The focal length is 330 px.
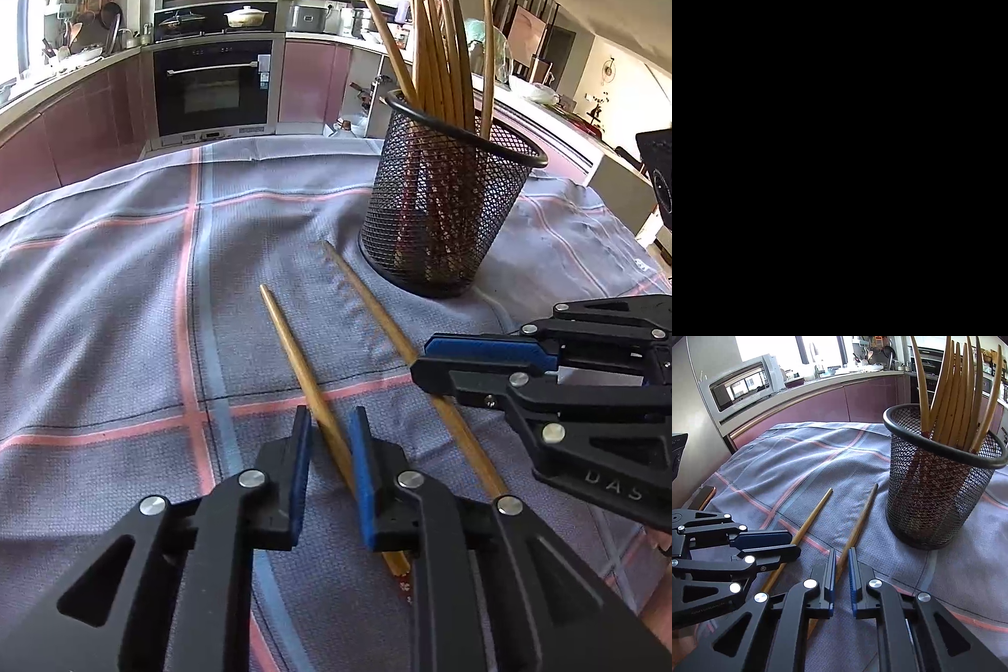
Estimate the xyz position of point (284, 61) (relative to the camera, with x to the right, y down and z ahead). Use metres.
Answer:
(-0.326, -1.767, 1.524)

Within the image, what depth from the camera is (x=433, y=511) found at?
67 mm

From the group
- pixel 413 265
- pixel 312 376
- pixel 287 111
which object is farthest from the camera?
pixel 287 111

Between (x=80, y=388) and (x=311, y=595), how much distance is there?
0.129 metres

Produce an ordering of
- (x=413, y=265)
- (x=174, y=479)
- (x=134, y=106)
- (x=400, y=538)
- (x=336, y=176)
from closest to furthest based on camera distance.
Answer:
(x=400, y=538)
(x=174, y=479)
(x=413, y=265)
(x=336, y=176)
(x=134, y=106)

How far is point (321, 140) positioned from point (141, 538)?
32.6 cm

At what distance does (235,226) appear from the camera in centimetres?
18.5

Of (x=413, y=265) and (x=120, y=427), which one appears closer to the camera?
(x=120, y=427)

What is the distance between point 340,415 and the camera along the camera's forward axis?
0.133 metres

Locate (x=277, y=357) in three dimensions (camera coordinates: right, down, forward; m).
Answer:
(-0.026, 0.010, 0.142)

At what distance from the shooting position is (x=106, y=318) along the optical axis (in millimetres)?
134

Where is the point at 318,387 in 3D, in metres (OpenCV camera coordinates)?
(-0.007, 0.022, 0.138)

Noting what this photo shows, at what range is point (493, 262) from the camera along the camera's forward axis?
216 millimetres

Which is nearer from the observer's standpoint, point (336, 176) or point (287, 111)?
point (336, 176)

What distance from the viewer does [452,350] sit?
0.442 feet

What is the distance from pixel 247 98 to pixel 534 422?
236.0cm

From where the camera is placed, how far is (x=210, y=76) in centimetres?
146.2

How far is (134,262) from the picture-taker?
157 mm

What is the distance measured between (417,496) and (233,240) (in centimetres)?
16.4

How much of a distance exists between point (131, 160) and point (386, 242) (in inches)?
77.02

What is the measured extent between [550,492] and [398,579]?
0.289 feet

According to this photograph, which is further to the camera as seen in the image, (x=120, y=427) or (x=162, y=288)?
(x=162, y=288)

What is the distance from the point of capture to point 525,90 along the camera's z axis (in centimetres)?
70.3
